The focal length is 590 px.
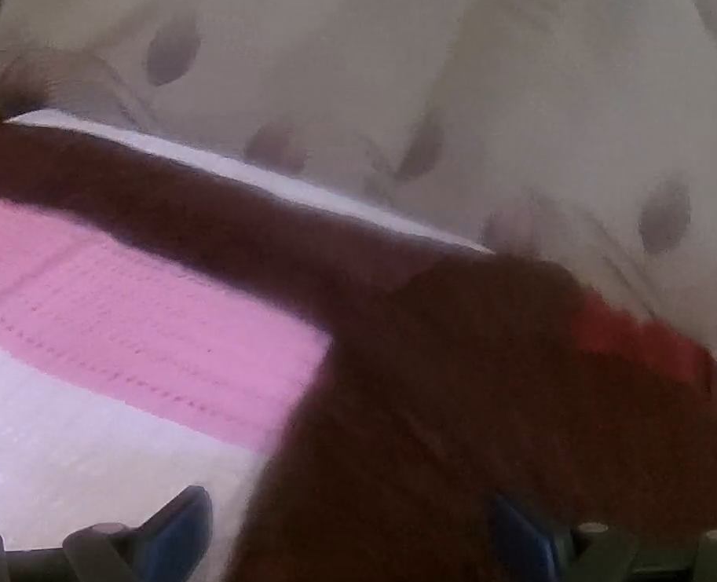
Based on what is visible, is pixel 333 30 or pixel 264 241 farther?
pixel 333 30

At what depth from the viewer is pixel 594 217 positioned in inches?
20.75

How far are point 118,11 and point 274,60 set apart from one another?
16.5cm

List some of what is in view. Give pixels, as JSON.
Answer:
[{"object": "dark maroon knitted garment", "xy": [437, 422]}, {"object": "brighter red collar", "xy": [641, 336]}]

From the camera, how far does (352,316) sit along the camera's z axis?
0.300 meters

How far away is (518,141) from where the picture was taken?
1.650 ft

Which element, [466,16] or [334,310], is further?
[466,16]

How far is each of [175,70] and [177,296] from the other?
1.104 feet

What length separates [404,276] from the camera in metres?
0.352

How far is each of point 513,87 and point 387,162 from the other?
0.135 m

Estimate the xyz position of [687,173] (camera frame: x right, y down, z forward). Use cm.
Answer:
(32.5, -12.4, 49.5)

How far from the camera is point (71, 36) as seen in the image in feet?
1.560

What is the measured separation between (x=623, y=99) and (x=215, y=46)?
38.5cm

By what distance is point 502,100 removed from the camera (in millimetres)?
486

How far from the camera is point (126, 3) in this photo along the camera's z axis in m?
0.473

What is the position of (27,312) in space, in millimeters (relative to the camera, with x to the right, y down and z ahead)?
(-142, 6, 217)

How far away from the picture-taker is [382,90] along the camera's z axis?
0.496 m
